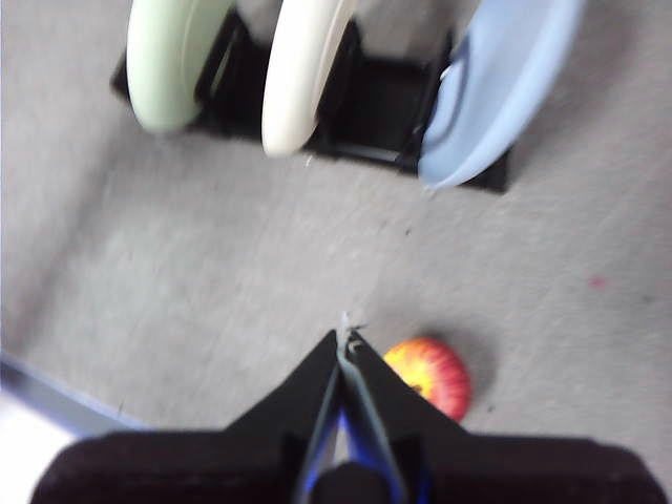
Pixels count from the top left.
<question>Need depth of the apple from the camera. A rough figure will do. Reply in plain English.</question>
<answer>The distance from the camera to the apple is 34 cm.</answer>
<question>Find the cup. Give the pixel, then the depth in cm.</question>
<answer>I don't see the cup anywhere in the frame.</answer>
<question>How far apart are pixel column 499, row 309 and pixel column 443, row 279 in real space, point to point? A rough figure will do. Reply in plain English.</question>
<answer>The real-world distance between pixel column 499, row 309 and pixel column 443, row 279 is approximately 5 cm.</answer>
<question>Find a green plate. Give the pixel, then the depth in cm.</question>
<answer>column 169, row 58, 39 cm</answer>
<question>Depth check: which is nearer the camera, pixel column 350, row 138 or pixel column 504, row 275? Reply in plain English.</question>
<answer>Of pixel column 350, row 138 and pixel column 504, row 275, nearest the camera position is pixel column 504, row 275.</answer>
